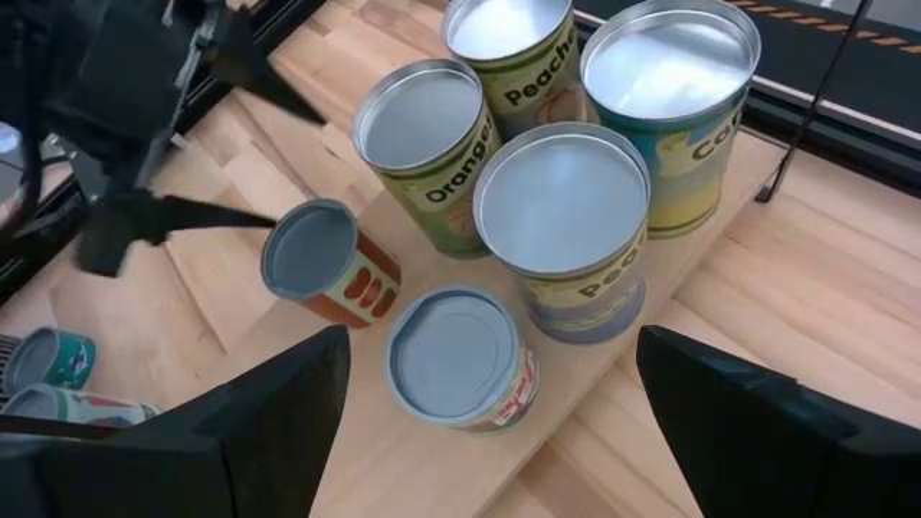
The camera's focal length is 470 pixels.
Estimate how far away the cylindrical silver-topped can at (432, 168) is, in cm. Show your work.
Real span ≈ 6.0 cm
Opposite edges: (397, 198), (491, 120)
Span in the image = sqrt((491 - 397)^2 + (198 - 120)^2) = 122 px
Depth = focal length * real span / span in the image = 470 * 6.0 / 122 = 23.1 cm
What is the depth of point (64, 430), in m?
0.281
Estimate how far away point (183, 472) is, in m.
0.051
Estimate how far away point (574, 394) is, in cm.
24.2
